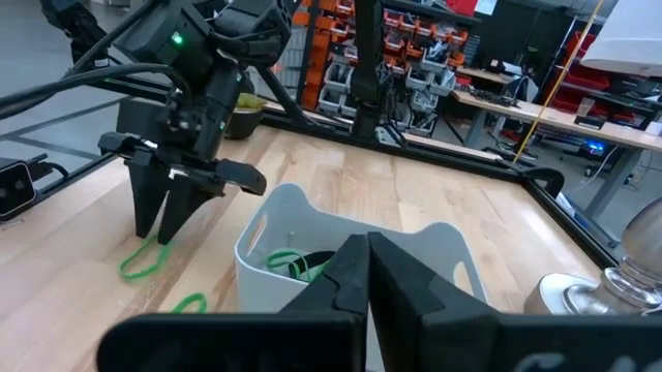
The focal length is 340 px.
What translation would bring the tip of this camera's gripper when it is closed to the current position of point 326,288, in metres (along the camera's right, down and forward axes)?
(-0.012, 0.002, -0.042)

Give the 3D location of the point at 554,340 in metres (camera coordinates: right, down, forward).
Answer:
(0.023, 0.016, 0.034)

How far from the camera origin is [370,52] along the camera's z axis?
588mm

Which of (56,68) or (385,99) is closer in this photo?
(385,99)

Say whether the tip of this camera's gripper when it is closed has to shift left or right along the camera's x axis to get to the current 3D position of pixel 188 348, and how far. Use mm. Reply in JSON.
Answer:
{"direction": "left", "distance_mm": 26}

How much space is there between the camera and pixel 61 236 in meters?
0.32

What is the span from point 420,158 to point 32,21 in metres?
5.68

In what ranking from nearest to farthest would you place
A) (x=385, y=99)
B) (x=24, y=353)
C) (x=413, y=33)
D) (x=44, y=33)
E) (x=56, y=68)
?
1. (x=24, y=353)
2. (x=385, y=99)
3. (x=413, y=33)
4. (x=56, y=68)
5. (x=44, y=33)

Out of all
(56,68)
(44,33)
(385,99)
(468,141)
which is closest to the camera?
(385,99)

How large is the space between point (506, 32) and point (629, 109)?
1455mm

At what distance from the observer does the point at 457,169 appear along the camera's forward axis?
71.9 centimetres

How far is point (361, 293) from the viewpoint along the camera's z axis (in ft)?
0.22

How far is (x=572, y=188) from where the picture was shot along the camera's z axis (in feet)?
10.15

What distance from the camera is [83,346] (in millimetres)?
237

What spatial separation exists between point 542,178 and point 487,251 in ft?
1.20

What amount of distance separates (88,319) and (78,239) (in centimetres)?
10.4

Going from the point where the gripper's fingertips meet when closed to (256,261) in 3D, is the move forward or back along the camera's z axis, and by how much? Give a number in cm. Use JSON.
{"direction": "forward", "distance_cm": 20.9}

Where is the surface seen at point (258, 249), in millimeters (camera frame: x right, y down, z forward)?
(-70, 58, 313)

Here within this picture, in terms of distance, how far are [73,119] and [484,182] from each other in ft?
9.30

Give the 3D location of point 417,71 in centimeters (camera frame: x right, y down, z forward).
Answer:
(52.4, -72.1, 206.9)

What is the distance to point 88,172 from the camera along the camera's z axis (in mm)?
423

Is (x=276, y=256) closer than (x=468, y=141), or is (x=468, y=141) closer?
(x=276, y=256)

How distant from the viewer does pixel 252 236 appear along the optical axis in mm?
305

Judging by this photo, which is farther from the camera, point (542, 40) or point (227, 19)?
point (542, 40)

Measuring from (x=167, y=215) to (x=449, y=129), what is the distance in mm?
3456

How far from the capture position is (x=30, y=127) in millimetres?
2174

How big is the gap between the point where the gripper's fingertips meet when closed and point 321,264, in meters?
0.25
